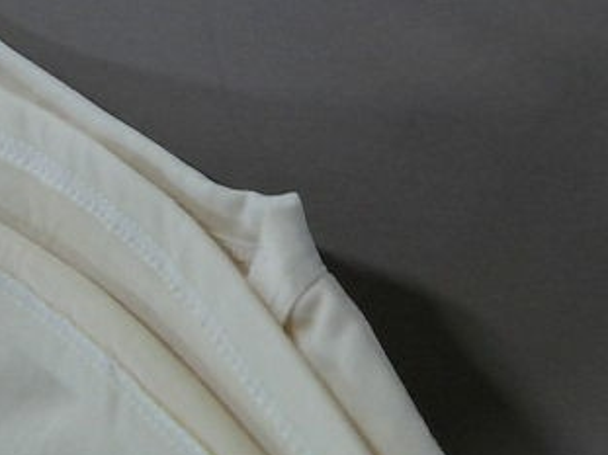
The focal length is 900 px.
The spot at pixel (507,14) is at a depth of 22 cm.
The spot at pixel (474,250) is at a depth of 23 cm.
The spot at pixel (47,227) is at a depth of 24 cm.
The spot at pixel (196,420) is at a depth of 21 cm.
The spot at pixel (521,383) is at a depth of 23 cm.
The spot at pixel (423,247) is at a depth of 24 cm.
